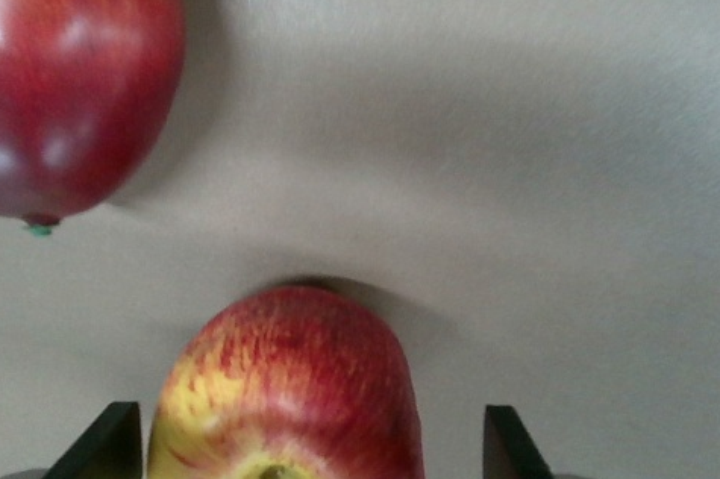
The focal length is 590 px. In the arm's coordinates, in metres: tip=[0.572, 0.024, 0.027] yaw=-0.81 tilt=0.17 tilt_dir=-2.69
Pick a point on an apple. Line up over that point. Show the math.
Apple: pixel (288, 432)
Where the gripper would land: (312, 437)
Gap right in the picture: about -0.001 m
Gap up in the picture: about 0.023 m
Picture right, in the arm's axes = (cos(yaw), sin(yaw)) = (cos(-0.81), sin(-0.81)) = (0.689, -0.724)
Picture up, in the arm's axes = (-sin(yaw), cos(yaw)) = (0.724, 0.689)
Move = gap right * picture right + gap up * picture up = -0.001 * (0.689, -0.724) + 0.023 * (0.724, 0.689) = (0.016, 0.017) m
Target = tip + move = (0.572, 0.024) + (0.016, 0.017) = (0.588, 0.041) m
Length of the move = sqrt(0.016^2 + 0.017^2) = 0.023 m
Lined up already (within 0.02 m)? 0.023 >= 0.02, so no
